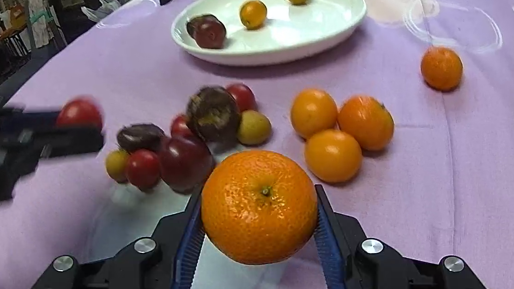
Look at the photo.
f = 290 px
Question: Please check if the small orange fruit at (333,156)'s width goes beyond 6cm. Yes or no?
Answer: no

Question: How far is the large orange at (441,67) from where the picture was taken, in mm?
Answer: 219mm

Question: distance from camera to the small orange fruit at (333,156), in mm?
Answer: 175mm

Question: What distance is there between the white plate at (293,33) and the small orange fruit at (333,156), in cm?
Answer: 20.7cm

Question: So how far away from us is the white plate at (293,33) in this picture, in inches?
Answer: 13.3in

